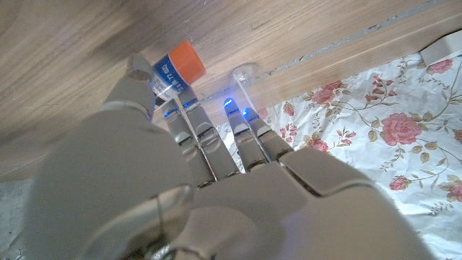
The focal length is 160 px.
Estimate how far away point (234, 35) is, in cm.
19.3
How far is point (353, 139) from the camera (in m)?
0.457
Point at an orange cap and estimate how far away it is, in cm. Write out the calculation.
Pixel: (185, 58)
Endpoints: (177, 69), (198, 55)
Size in pixels = √((198 - 177)² + (69 - 55)²) = 25 px
Real size ≈ 1.8 cm
Distance from the camera = focal length × real size / size in pixels = 160 × 1.8 / 25 = 11.5 cm
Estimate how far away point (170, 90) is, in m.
0.127
